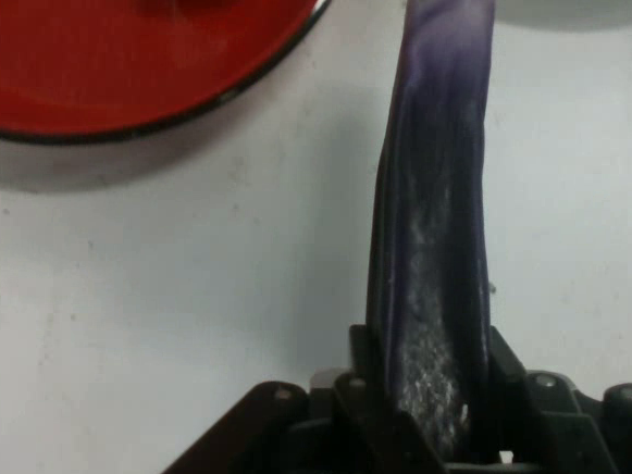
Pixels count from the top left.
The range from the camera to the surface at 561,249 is 28.1 centimetres.
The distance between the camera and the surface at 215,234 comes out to 28.8 centimetres.
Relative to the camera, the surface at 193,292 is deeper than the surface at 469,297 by 12.2 centimetres.
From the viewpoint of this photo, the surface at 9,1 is 30.8 centimetres away.
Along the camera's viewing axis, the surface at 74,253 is 28.9 centimetres out.
